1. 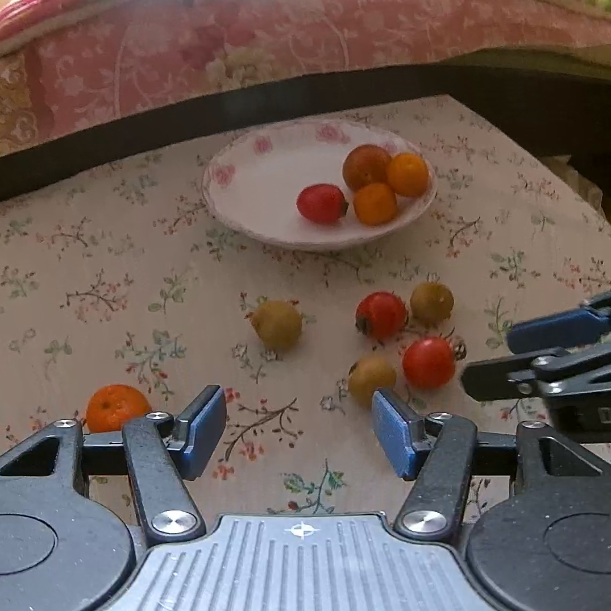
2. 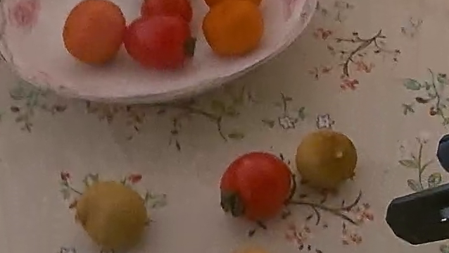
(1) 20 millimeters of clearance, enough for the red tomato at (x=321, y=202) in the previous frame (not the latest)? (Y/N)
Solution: N
